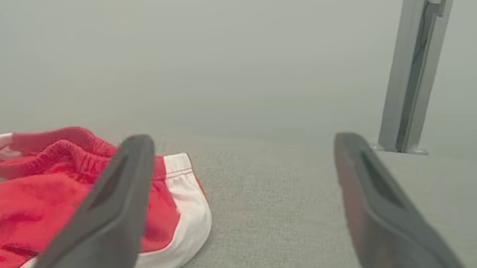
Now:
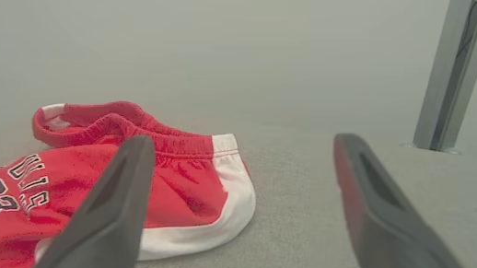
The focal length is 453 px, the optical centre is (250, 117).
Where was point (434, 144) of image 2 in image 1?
[398, 145]
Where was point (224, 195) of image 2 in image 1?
[177, 217]
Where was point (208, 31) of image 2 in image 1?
[168, 46]
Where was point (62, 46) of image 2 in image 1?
[19, 69]
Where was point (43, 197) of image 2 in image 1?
out of view
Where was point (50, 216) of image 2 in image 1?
out of view
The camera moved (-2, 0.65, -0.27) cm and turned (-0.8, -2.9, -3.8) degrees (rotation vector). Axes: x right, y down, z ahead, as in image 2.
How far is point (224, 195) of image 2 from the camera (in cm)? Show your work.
In image 1: (177, 217)
Lens distortion: small
Corrected for the turn = (177, 217) rotated by (0.8, 2.9, 3.8) degrees = (194, 205)
Parallax in x = 194 - 224 = -30 px
Pixels from centre = 194 - 250 = -56 px
Depth = (focal length · move right - pixels from centre · move ahead) / parallax = (453 · (-2) - (-56) · (-0.27)) / (-30) = (-906 - 15.12) / (-30) = -921.12 / (-30) = 30.7 cm
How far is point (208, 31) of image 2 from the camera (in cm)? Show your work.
In image 1: (168, 46)
Lens distortion: small
Corrected for the turn = (168, 46) rotated by (0.8, 2.9, 3.8) degrees = (196, 36)
Parallax in x = 196 - 208 = -12 px
Pixels from centre = 196 - 250 = -54 px
Depth = (focal length · move right - pixels from centre · move ahead) / parallax = (453 · (-2) - (-54) · (-0.27)) / (-12) = (-906 - 14.58) / (-12) = -920.58 / (-12) = 76.7 cm
